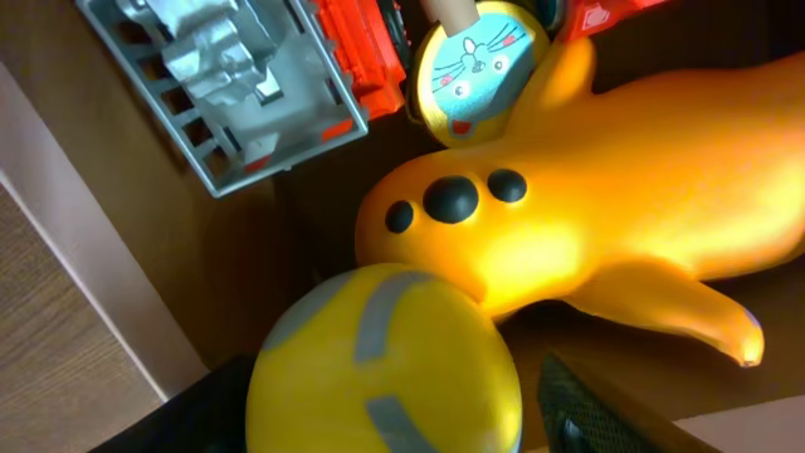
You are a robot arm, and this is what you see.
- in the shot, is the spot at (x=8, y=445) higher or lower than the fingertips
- lower
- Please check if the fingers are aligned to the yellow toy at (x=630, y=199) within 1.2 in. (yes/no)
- no
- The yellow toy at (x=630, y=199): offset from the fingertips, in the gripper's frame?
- 2.3 in to the right; 1.3 in up; 1.0 in forward
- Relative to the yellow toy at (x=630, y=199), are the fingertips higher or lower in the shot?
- lower
